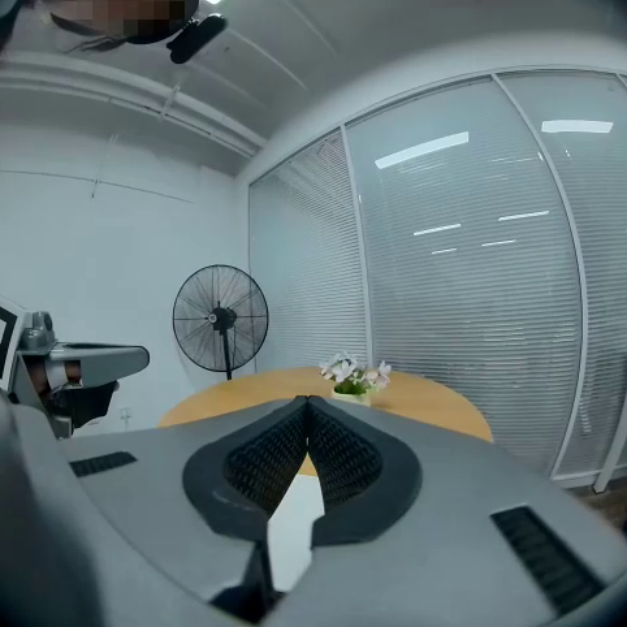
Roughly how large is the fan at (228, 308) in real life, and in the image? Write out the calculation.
True size ≈ 70.6 cm
Edge pixels: (184, 353), (255, 282)
Size in pixels = √((255 - 184)² + (353 - 282)²) = 100 px
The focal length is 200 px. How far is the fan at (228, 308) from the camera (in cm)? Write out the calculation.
Depth = focal length · true size / size in pixels = 200 · 70.6 / 100 = 141.2 cm
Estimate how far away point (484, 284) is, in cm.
72.4
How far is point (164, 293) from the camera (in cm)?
134.0
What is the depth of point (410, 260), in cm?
94.2
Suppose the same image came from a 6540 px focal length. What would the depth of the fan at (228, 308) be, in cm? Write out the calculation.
Depth = focal length · true size / size in pixels = 6540 · 70.6 / 100 = 4617.2 cm
